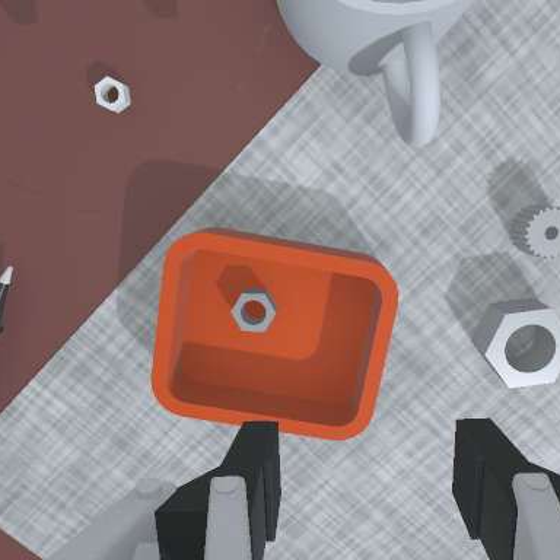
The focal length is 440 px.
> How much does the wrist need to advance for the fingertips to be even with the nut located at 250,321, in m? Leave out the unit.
0.107
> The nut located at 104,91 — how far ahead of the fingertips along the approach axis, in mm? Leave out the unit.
114
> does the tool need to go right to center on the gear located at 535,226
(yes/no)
Yes
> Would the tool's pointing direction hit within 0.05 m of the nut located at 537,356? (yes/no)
No
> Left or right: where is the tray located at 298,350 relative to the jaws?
left
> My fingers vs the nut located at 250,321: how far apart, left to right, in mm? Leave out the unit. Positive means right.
-48
